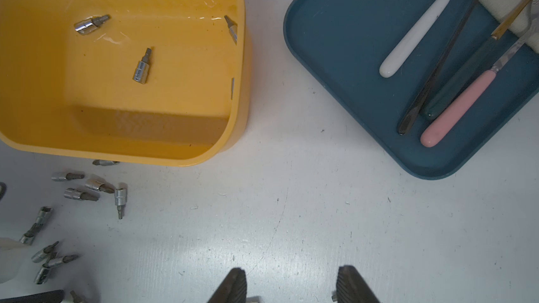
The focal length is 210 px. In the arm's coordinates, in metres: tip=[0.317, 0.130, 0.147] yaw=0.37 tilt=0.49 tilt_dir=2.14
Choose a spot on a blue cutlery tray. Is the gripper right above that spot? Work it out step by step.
Blue cutlery tray: at (361, 3)
Going straight down, the gripper lands at: (289, 203)
Gap right in the image ≈ 0.073 m
Gap up in the image ≈ 0.199 m
Image right, in the arm's axes = (cos(yaw), sin(yaw)) = (cos(0.37), sin(0.37)) = (0.932, 0.362)
Image up, in the arm's axes = (-sin(yaw), cos(yaw)) = (-0.362, 0.932)
Move = gap right × image right + gap up × image up = 0.073 × (0.932, 0.362) + 0.199 × (-0.362, 0.932) = (-0.004, 0.212) m
New position = tip + move = (0.317, 0.130) + (-0.004, 0.212) = (0.313, 0.342) m
Length of the move = √((-0.004)² + 0.212²) = 0.212 m
Lined up (within 0.02 m)? 0.212 ≥ 0.02, so no
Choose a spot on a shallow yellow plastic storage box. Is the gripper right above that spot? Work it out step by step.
Shallow yellow plastic storage box: at (66, 103)
Going straight down, the gripper lands at: (289, 203)
Gap right in the image ≈ -0.268 m
Gap up in the image ≈ 0.105 m
Image right, in the arm's axes = (cos(yaw), sin(yaw)) = (cos(0.37), sin(0.37)) = (0.932, 0.362)
Image up, in the arm's axes = (-sin(yaw), cos(yaw)) = (-0.362, 0.932)
Move = gap right × image right + gap up × image up = -0.268 × (0.932, 0.362) + 0.105 × (-0.362, 0.932) = (-0.288, 0.001) m
New position = tip + move = (0.317, 0.130) + (-0.288, 0.001) = (0.029, 0.131) m
Length of the move = √((-0.288)² + 0.001²) = 0.288 m
Lined up (within 0.02 m)? 0.288 ≥ 0.02, so no
